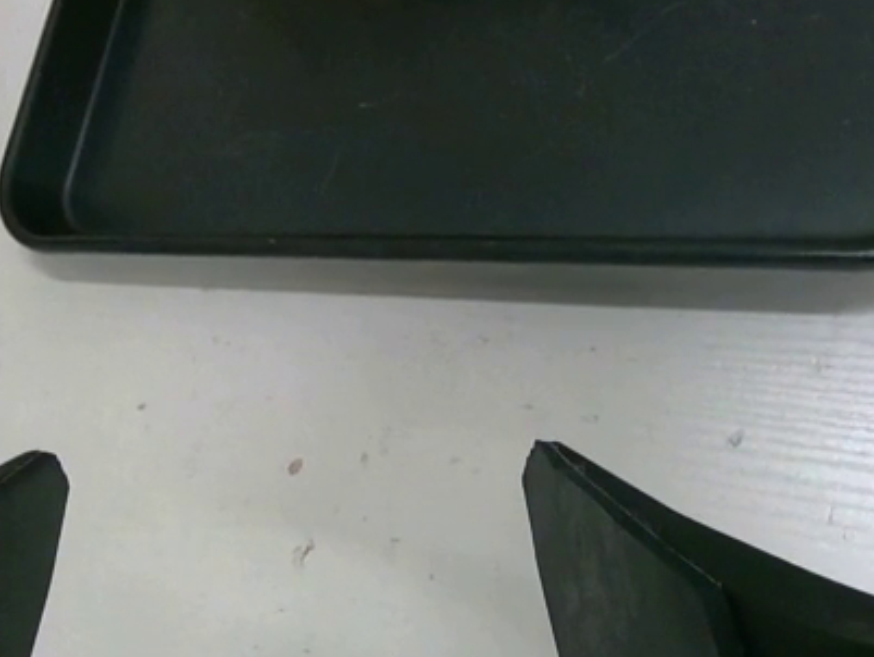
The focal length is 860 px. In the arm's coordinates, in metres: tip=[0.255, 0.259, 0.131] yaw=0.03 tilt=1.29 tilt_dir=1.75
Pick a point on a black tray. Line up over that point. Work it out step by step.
Black tray: at (662, 44)
Going straight down, the gripper lands at: (495, 552)
Gap right in the image ~ 0.068 m
Gap up in the image ~ 0.146 m
Image right, in the arm's axes = (cos(yaw), sin(yaw)) = (cos(0.03), sin(0.03)) = (1.000, 0.030)
Image up, in the arm's axes = (-sin(yaw), cos(yaw)) = (-0.030, 1.000)
Move = gap right * image right + gap up * image up = 0.068 * (1.000, 0.030) + 0.146 * (-0.030, 1.000) = (0.064, 0.148) m
Target = tip + move = (0.255, 0.259) + (0.064, 0.148) = (0.319, 0.407) m
Length of the move = sqrt(0.064**2 + 0.148**2) = 0.161 m
Lined up to begin with (within 0.02 m)? 0.161 >= 0.02, so no
